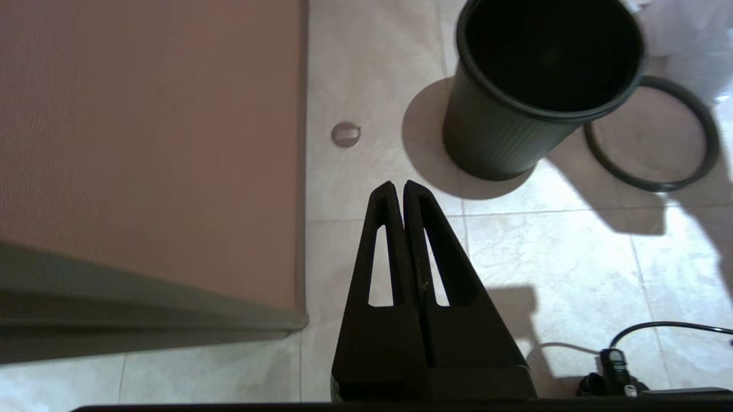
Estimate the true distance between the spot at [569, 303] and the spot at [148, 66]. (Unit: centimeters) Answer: about 71.1 cm
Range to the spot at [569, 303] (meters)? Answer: about 0.664 m
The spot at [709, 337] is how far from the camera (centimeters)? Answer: about 63.5 cm
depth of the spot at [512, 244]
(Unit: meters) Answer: about 0.705 m
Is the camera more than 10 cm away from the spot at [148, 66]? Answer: yes
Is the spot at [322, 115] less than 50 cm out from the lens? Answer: no
